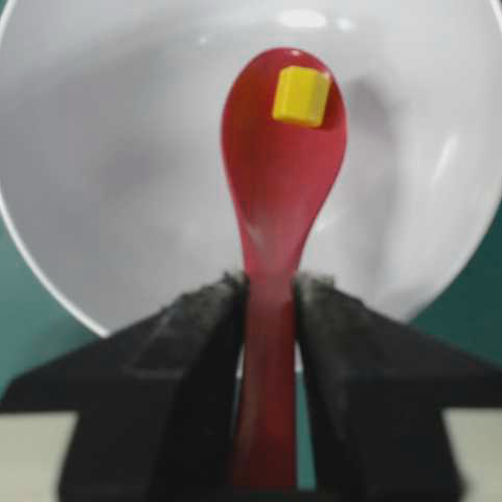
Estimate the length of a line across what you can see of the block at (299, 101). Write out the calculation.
Physical size ≈ 1.4 cm
Endpoints: (295, 123), (307, 67)
Size in pixels = √((307 - 295)² + (123 - 67)²) = 57 px
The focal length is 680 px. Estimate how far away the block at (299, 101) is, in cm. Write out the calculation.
Depth = focal length × physical size / size in pixels = 680 × 1.4 / 57 = 16.7 cm
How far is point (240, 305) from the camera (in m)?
0.14
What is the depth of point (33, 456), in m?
0.07
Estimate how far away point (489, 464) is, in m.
0.07
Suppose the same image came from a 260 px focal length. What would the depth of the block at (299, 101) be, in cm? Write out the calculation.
Depth = focal length × physical size / size in pixels = 260 × 1.4 / 57 = 6.4 cm
